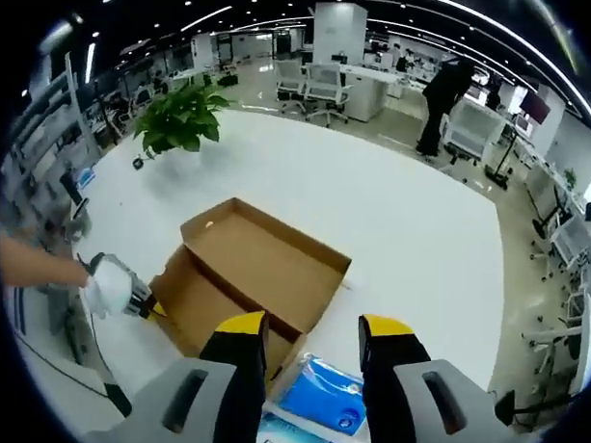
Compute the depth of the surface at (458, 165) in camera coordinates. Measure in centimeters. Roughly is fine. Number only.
210

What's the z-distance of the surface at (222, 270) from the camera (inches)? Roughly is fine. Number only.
13

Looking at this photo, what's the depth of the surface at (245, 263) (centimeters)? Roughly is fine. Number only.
36

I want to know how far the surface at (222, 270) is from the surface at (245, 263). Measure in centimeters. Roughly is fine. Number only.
5

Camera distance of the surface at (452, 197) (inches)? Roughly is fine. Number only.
22

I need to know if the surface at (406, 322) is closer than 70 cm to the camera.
yes

